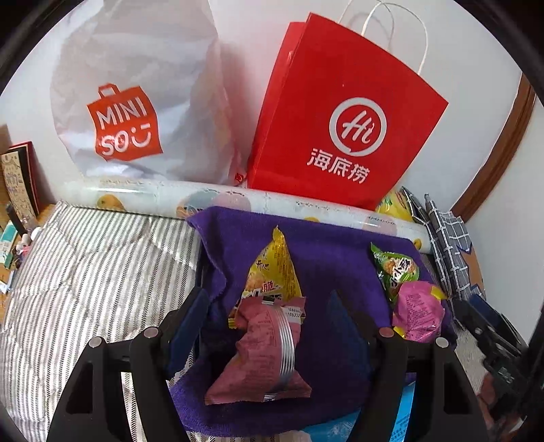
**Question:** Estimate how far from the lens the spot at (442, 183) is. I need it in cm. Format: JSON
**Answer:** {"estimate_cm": 42.4}

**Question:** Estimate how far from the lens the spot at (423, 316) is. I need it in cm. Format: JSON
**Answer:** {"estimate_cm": 17.5}

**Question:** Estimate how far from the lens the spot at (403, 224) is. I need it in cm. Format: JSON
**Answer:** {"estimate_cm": 31.6}

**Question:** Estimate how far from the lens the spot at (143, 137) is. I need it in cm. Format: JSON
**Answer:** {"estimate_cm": 17.3}

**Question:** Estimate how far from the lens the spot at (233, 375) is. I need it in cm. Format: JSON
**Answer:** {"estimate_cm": 10.6}

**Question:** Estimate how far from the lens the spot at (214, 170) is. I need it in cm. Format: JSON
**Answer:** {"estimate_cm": 24.6}

